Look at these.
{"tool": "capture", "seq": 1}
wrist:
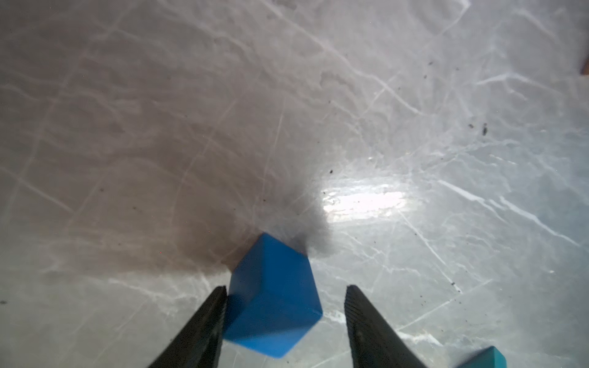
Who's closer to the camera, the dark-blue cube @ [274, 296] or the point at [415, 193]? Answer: The nearer one is the dark-blue cube @ [274, 296].
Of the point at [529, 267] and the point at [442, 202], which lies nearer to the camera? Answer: The nearer one is the point at [442, 202].
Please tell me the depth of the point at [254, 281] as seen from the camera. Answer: Somewhere near 8.1cm.
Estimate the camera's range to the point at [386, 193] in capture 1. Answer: Approximately 10.0cm.
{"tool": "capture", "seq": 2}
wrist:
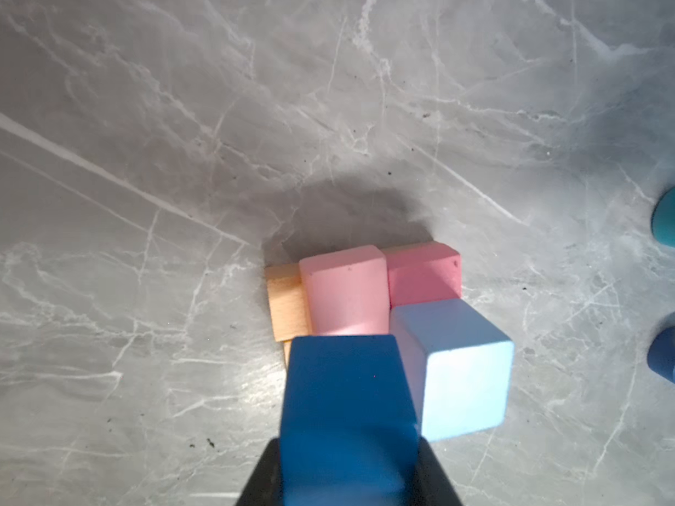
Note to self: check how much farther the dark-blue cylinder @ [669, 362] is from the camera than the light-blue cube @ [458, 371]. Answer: Around 9.9cm, I think.
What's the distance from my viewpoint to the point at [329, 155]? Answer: The camera is 14.3cm from the point at [329, 155].
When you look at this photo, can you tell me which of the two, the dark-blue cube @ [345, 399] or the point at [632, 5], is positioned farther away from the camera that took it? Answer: the point at [632, 5]
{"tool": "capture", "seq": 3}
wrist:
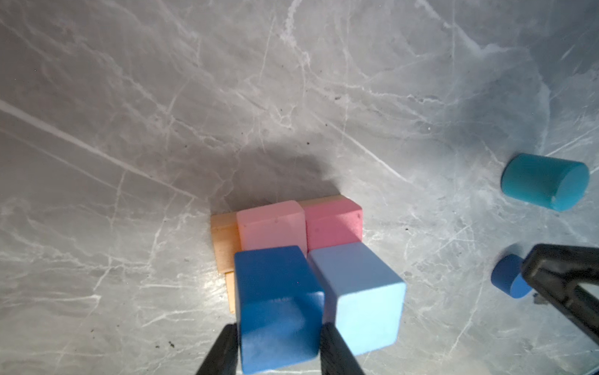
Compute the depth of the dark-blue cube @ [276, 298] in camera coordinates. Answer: 8.1cm, roughly.
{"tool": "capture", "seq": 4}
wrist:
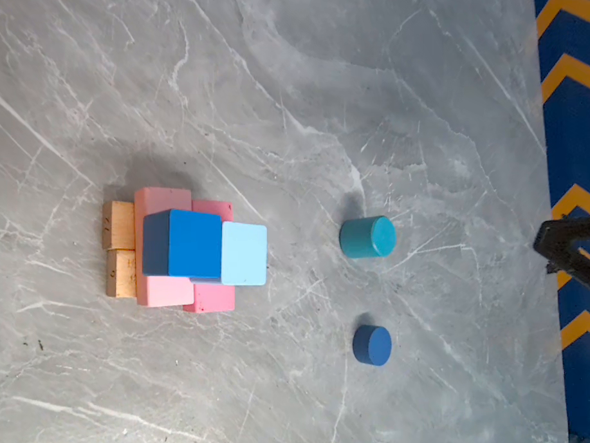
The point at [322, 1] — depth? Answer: About 38.0cm.
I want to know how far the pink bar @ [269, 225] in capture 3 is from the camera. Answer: Maybe 10.6cm.
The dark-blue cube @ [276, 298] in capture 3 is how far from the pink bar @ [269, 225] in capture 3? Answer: Around 3.2cm, point to point.
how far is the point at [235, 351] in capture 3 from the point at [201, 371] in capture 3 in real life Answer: Close to 2.0cm.
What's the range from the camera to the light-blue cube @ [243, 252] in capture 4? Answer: That's 22.3cm.
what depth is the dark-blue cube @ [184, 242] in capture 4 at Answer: Looks like 19.8cm.
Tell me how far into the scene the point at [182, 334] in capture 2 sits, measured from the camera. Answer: 15.0cm or so.
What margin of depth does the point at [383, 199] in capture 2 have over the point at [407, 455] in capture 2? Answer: Roughly 7.3cm.
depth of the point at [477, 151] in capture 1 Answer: 9.8cm.
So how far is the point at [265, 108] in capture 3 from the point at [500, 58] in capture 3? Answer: It comes to 14.4cm.
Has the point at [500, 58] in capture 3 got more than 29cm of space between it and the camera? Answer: no
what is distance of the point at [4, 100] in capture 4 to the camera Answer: Somewhere near 19.8cm.
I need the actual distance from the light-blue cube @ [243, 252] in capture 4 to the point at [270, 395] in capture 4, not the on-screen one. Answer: About 13.2cm, straight-line.
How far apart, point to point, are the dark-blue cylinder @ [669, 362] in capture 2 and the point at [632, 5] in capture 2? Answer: Looks like 18.1cm.
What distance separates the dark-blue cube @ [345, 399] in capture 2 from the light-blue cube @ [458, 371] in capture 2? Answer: About 4.3cm apart.
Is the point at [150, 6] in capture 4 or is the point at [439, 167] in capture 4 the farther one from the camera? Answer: Farther: the point at [439, 167] in capture 4
